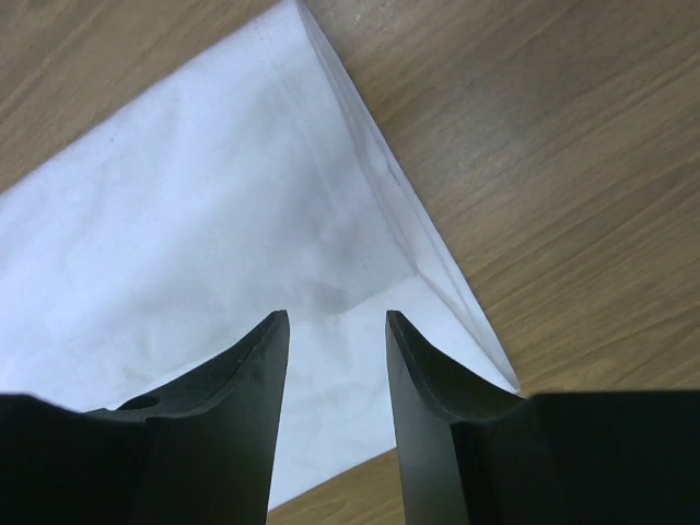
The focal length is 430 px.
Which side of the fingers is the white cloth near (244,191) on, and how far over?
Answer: Left 0.041 metres
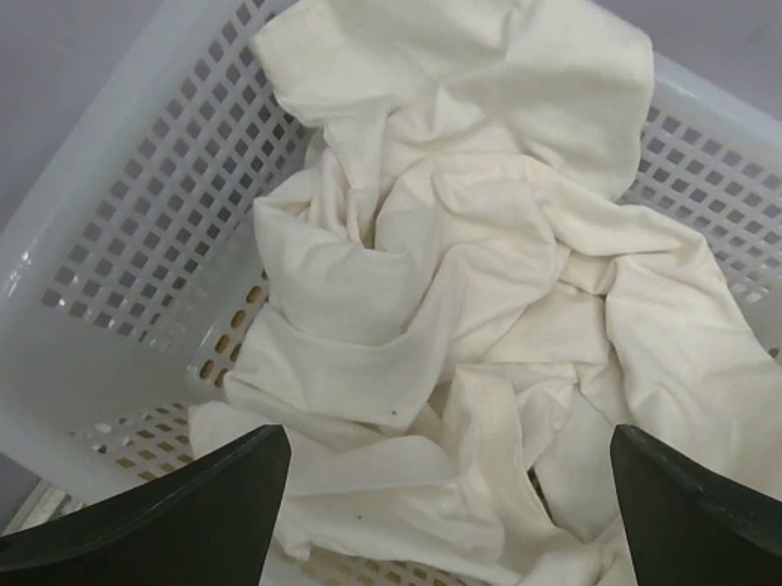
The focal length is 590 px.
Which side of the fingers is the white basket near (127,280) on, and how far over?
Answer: Left 0.147 metres
